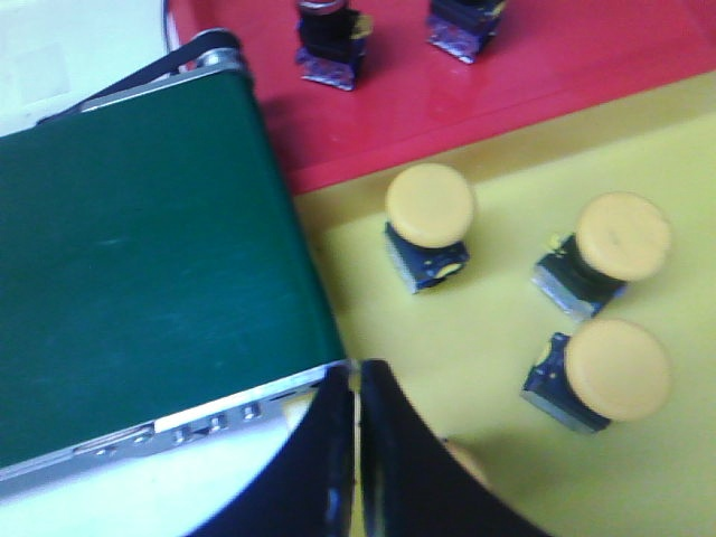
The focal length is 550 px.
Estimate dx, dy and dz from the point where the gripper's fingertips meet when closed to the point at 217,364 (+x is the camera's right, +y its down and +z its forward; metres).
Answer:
(-0.057, 0.011, 0.103)

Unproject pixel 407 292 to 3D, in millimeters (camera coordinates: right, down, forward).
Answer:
(29, 20, 295)

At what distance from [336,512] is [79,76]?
0.369m

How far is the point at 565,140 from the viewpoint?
0.308 meters

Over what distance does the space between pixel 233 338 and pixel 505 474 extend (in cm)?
14.6

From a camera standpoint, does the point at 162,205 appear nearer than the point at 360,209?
Yes

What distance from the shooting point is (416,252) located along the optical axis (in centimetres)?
26.1

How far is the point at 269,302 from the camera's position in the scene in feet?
0.746

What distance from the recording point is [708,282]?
0.291 metres

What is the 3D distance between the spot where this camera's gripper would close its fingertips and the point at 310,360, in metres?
0.104

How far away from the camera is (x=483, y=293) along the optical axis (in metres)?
0.293

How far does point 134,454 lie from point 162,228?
0.343 feet

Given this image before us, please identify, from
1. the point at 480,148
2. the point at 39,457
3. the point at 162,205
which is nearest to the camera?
the point at 39,457

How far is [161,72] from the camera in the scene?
27.5 cm

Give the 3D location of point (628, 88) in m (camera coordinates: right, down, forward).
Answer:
(0.146, -0.089, 0.297)

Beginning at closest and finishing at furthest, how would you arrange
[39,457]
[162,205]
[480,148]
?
[39,457]
[162,205]
[480,148]

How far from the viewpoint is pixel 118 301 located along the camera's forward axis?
23.0 centimetres

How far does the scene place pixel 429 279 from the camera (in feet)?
0.870

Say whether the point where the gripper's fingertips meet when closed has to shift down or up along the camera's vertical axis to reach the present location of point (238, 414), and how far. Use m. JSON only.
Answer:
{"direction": "down", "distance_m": 0.033}

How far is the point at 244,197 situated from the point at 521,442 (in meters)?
0.176

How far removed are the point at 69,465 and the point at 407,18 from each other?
1.023ft

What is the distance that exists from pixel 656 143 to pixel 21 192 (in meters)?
0.332

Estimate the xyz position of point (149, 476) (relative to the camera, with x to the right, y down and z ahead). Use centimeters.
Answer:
(-10.1, 10.8, 27.4)

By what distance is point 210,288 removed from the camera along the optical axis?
0.230 meters

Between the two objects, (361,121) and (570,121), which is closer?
(570,121)

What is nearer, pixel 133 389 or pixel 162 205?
pixel 133 389

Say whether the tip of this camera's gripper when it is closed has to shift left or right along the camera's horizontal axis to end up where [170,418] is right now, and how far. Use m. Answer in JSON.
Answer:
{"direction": "left", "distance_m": 0.074}
